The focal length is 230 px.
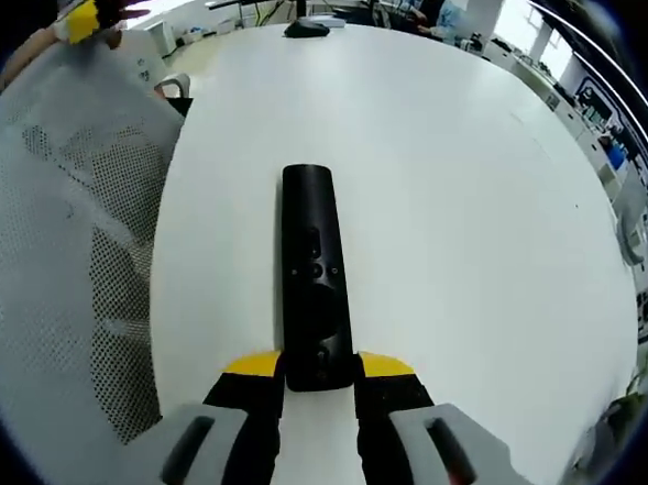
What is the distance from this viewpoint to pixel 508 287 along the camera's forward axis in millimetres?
157

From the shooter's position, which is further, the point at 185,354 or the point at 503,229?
the point at 503,229

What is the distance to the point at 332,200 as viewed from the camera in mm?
158

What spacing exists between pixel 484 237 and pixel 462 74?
0.47 meters

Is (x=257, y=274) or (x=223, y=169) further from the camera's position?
(x=223, y=169)

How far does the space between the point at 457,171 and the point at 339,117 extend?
0.14 meters

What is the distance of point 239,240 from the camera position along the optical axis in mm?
165

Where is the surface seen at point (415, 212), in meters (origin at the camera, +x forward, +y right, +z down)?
(0.182, 0.076, -0.025)

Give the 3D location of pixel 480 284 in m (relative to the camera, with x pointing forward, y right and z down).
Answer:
(0.158, 0.130, 0.034)

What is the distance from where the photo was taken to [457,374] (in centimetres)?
12.9

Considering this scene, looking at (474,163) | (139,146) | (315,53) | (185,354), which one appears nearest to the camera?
(185,354)

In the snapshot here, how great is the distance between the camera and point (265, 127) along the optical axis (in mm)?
218

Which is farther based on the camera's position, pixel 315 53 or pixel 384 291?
pixel 315 53

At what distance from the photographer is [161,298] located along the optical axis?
0.459 ft

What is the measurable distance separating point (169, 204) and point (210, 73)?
0.962ft

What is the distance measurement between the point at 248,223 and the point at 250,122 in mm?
130

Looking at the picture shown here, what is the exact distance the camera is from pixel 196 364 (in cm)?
12.5

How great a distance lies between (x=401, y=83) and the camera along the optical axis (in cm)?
28.4

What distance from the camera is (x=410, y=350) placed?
13.7 cm

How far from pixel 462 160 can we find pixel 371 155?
113 millimetres

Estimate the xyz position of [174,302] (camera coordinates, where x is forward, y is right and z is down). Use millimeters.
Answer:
(141, -110, 44)

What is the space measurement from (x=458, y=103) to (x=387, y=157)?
0.22m

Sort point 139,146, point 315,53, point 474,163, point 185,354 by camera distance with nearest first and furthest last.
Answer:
point 185,354
point 139,146
point 474,163
point 315,53
